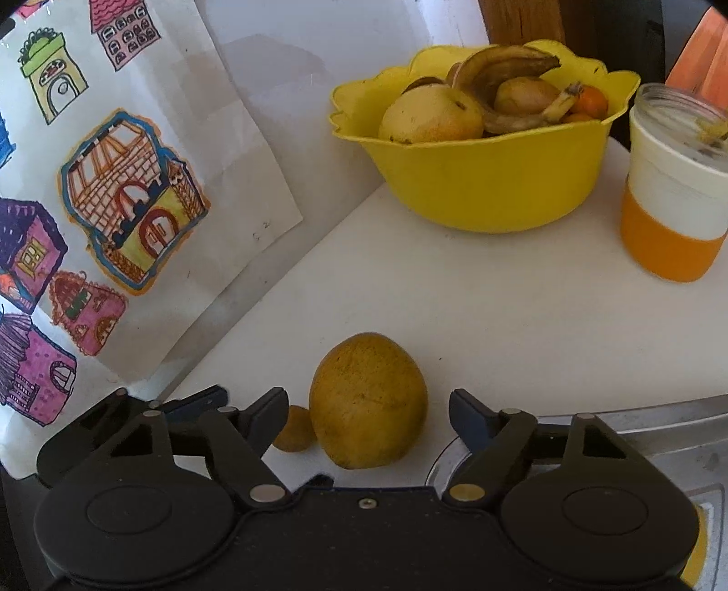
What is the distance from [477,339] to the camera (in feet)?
0.59

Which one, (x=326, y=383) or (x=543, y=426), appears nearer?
(x=543, y=426)

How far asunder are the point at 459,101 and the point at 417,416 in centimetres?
15.9

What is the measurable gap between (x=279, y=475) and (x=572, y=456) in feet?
0.51

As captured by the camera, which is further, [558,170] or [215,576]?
[558,170]

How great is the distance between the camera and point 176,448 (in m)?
0.08

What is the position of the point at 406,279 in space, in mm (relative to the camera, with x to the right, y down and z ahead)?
(25, -22, 220)

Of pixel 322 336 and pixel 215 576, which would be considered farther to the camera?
pixel 322 336

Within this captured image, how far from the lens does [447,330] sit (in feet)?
0.62

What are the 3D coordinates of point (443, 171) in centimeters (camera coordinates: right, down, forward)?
(3.7, -7.2, 15.7)

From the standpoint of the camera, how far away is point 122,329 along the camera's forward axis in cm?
17.7

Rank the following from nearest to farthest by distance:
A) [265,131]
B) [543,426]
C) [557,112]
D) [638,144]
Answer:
[543,426], [638,144], [557,112], [265,131]

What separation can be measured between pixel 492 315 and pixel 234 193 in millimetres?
182

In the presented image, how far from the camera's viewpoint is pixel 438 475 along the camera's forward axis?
0.13 meters

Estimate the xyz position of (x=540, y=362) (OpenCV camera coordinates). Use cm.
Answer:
(8.9, 2.5, 16.0)

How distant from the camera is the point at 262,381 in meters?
0.21

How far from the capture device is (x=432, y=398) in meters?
0.17

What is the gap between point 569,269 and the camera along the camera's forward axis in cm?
18.2

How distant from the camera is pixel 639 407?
0.409ft

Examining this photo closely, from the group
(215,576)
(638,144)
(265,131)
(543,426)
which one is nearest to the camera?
(215,576)

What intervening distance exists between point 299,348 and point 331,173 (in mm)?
142

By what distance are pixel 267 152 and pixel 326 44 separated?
0.339 ft

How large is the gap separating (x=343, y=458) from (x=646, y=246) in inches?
7.97
